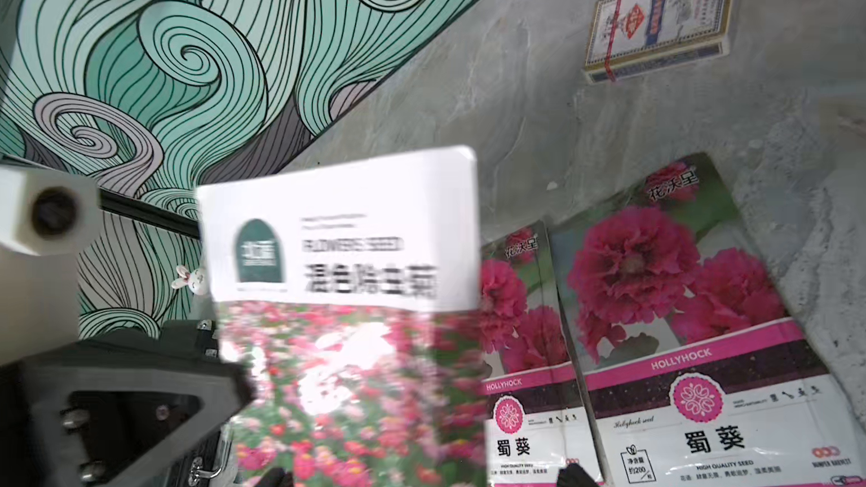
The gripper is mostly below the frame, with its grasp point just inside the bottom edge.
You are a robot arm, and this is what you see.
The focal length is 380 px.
You're trying to reach the magenta hollyhock packet at (722, 408). Move left or right?
right
Project the fingertip-to-magenta hollyhock packet at (722, 408) vector onto the approach axis: how long is it (cm)? Just the number.
8.8
